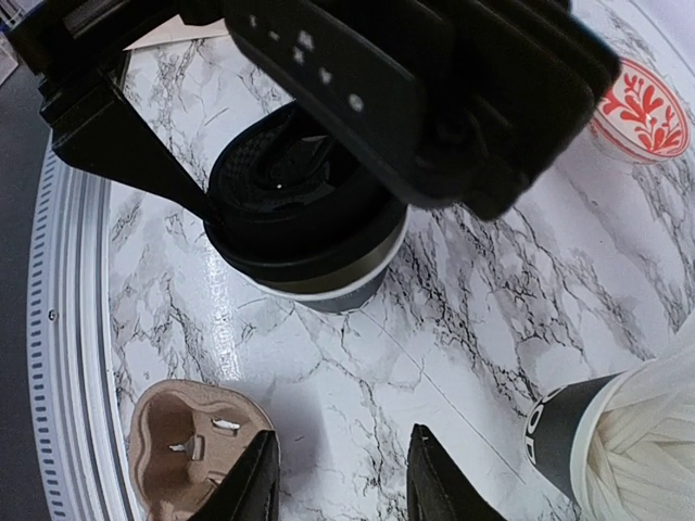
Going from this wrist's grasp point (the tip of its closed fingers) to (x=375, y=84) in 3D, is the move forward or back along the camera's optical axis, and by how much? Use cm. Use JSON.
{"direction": "back", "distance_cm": 6.0}

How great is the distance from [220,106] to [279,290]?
0.265 m

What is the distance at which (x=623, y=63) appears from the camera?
24.5 cm

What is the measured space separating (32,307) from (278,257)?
0.344 metres

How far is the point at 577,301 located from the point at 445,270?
0.345ft

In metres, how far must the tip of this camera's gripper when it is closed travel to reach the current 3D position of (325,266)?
0.059

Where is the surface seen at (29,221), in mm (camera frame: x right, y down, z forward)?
(-358, -42, 330)

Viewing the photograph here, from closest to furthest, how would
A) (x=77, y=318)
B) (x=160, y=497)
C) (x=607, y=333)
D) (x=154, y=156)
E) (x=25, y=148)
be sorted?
(x=154, y=156) → (x=160, y=497) → (x=607, y=333) → (x=77, y=318) → (x=25, y=148)

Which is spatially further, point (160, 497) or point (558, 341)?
point (558, 341)

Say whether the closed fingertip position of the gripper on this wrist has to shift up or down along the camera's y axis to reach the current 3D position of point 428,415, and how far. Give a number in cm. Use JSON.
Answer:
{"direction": "down", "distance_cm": 5.2}

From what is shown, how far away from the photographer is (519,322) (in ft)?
0.785

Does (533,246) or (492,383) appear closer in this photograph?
(492,383)

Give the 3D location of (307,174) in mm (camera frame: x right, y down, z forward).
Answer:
(-11, -30, 134)

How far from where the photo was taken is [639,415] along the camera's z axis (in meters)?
0.128

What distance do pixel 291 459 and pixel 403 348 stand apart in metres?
0.109

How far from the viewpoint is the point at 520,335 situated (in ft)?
0.776

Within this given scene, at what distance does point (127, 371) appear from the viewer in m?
0.262

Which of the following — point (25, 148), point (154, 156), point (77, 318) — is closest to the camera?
point (154, 156)

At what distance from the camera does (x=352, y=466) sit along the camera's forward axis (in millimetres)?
224

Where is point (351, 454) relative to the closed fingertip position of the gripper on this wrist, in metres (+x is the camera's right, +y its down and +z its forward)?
(0.007, 0.079, 0.133)

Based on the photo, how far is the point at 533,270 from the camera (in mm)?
249

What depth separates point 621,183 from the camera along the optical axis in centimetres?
25.9

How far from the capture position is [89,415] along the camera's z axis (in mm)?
256

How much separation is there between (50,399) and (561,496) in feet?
1.434

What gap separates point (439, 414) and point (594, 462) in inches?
4.30

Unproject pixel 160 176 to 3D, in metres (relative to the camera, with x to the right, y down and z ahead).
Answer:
(-0.051, -0.023, 0.097)
